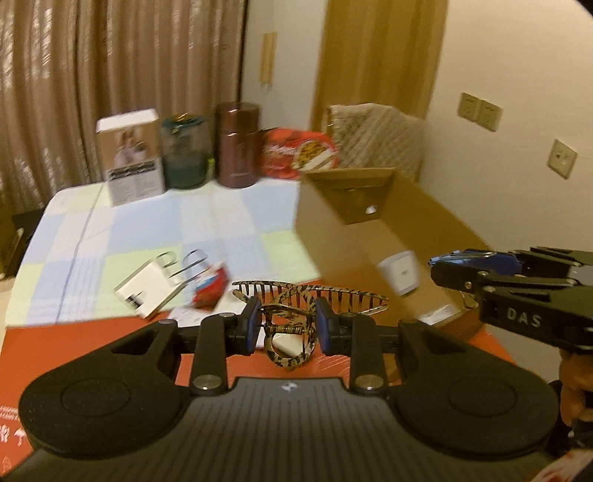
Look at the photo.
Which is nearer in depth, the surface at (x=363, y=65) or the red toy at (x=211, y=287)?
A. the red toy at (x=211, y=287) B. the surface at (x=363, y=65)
A.
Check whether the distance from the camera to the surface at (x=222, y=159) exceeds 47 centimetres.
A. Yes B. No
A.
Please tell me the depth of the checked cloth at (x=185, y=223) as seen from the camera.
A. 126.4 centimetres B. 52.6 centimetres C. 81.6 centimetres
B.
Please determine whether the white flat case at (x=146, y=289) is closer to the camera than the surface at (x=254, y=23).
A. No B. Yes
B.
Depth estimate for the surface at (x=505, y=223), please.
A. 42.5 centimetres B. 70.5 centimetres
B.
